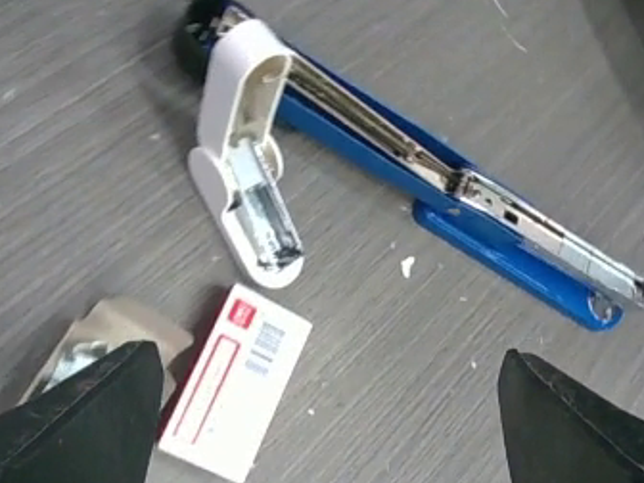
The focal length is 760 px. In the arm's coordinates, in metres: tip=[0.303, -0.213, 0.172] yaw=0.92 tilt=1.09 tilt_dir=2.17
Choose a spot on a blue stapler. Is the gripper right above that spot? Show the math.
Blue stapler: at (466, 207)
Going straight down, the gripper lands at: (115, 357)
Gap right in the image ≈ 0.147 m
Gap up in the image ≈ 0.069 m
Image right, in the arm's axes = (cos(yaw), sin(yaw)) = (cos(0.92), sin(0.92)) = (0.606, 0.796)
Image up, in the arm's axes = (-sin(yaw), cos(yaw)) = (-0.796, 0.606)
Move = gap right * image right + gap up * image up = 0.147 * (0.606, 0.796) + 0.069 * (-0.796, 0.606) = (0.034, 0.159) m
Goal = tip + move = (0.303, -0.213) + (0.034, 0.159) = (0.337, -0.054) m
Length of the move = sqrt(0.034^2 + 0.159^2) = 0.163 m
Lined up (within 0.02 m)? 0.163 >= 0.02, so no
